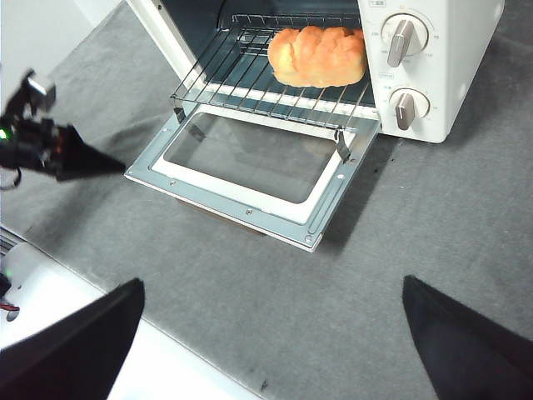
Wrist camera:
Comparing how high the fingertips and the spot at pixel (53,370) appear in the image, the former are higher.
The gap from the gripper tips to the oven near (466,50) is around 316 millimetres.
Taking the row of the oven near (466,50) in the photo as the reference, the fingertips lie below it.
